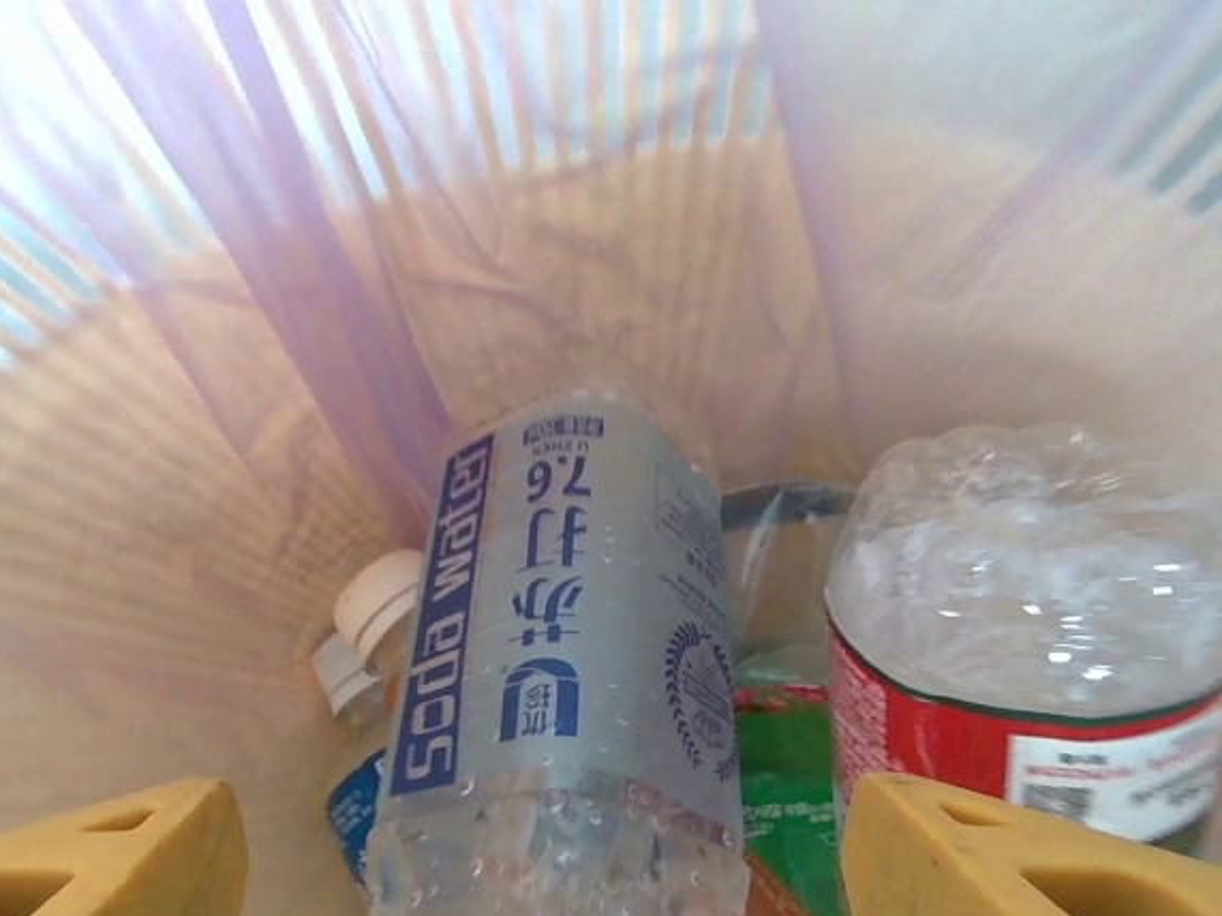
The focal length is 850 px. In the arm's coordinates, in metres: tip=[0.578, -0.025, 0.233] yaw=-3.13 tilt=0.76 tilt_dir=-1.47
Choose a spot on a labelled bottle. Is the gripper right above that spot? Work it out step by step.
Labelled bottle: at (559, 872)
Where the gripper would land: (566, 804)
Gap right in the image ≈ -0.001 m
Gap up in the image ≈ -0.009 m
Image right, in the arm's axes = (cos(yaw), sin(yaw)) = (cos(-3.13), sin(-3.13)) = (-1.000, -0.012)
Image up, in the arm's axes = (-sin(yaw), cos(yaw)) = (0.012, -1.000)
Move = gap right * image right + gap up * image up = -0.001 * (-1.000, -0.012) + (-0.009) * (0.012, -1.000) = (0.001, 0.009) m
New position = tip + move = (0.578, -0.025) + (0.001, 0.009) = (0.579, -0.016) m
Length of the move = sqrt(0.001^2 + 0.009^2) = 0.009 m
Lined up (within 0.02 m)? 0.009 < 0.02, so yes
